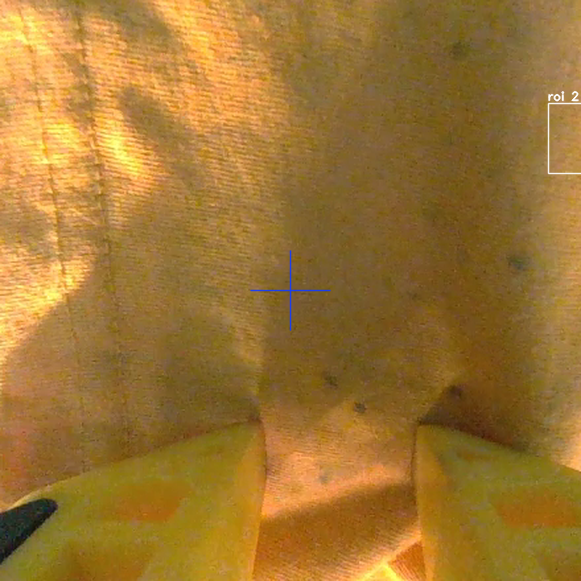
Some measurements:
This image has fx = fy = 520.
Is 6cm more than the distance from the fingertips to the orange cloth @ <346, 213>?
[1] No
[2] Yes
2
